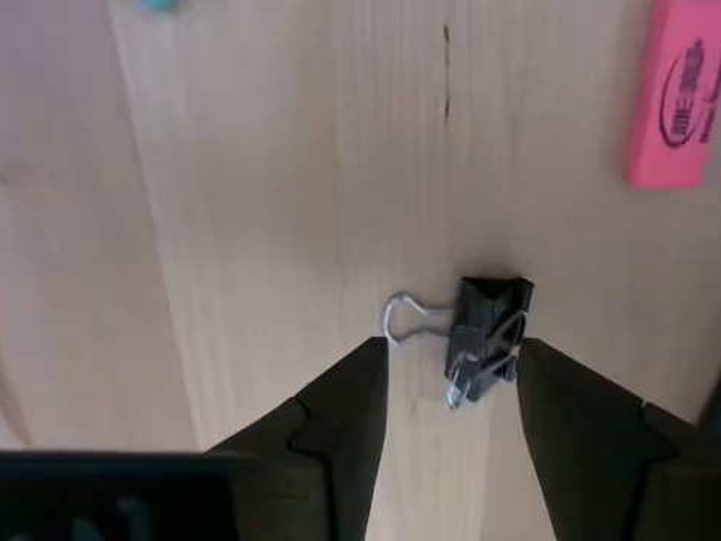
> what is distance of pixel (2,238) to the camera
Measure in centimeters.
It's roughly 13.2 cm from the lens.
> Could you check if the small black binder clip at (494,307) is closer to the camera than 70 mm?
No
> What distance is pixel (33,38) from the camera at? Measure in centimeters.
11.4 cm or so.
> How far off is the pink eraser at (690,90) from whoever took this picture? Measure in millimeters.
Estimated at 114 mm.
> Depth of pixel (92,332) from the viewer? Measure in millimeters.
It's 142 mm away.
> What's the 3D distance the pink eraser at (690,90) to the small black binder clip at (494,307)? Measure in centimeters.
Roughly 7.4 cm in a straight line.
